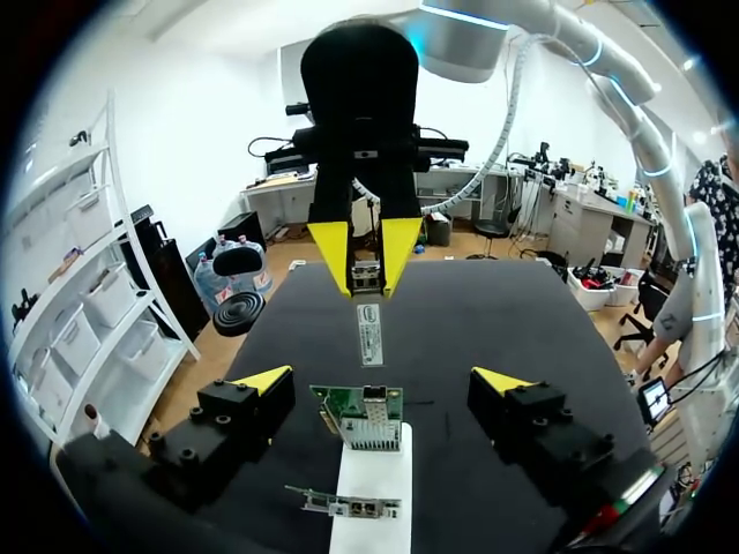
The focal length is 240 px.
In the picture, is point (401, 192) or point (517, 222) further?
point (517, 222)

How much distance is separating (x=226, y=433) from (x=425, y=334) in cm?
36.5

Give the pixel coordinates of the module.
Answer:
[367, 329]

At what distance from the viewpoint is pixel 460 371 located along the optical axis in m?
0.32

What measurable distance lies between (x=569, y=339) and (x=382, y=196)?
420 mm

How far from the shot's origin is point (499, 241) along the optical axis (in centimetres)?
239.8

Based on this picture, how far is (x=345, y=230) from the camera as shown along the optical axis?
0.13 m

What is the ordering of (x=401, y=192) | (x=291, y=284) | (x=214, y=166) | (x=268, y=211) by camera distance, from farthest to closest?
1. (x=268, y=211)
2. (x=214, y=166)
3. (x=291, y=284)
4. (x=401, y=192)

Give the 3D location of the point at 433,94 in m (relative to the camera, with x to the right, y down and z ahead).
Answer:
(0.586, -2.076, 2.039)

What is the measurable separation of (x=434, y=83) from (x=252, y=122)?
2199 mm

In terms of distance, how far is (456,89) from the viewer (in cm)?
198.3

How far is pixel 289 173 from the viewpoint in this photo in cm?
266.1

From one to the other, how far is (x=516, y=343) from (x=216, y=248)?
2267mm

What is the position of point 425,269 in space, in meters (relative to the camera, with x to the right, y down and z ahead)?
(0.105, -0.030, 0.560)

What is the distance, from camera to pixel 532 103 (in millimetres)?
1873

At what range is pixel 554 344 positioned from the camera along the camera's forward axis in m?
0.33

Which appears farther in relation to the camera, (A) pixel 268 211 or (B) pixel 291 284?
(A) pixel 268 211

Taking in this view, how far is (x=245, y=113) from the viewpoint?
2038 mm
